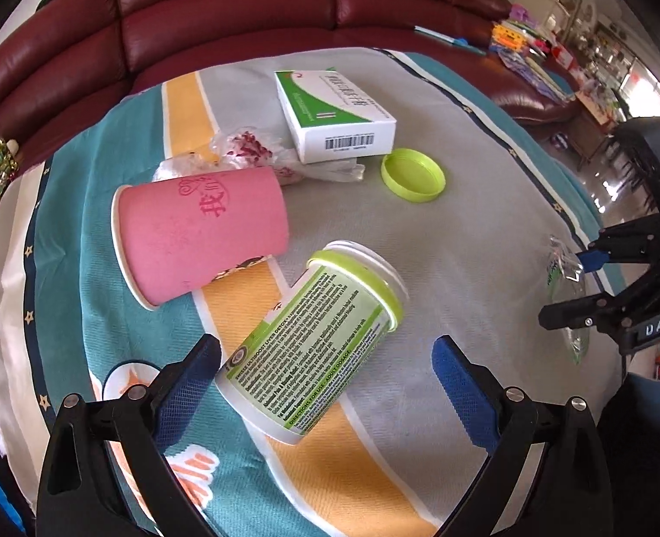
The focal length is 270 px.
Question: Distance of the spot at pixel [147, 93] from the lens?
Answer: 0.252 metres

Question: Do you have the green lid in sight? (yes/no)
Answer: Yes

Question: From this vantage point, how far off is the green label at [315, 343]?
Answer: 0.098 metres

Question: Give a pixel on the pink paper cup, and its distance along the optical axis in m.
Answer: [203, 231], 0.110 metres

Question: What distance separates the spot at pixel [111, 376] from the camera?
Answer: 0.116 metres

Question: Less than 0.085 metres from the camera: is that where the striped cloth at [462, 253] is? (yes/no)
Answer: No

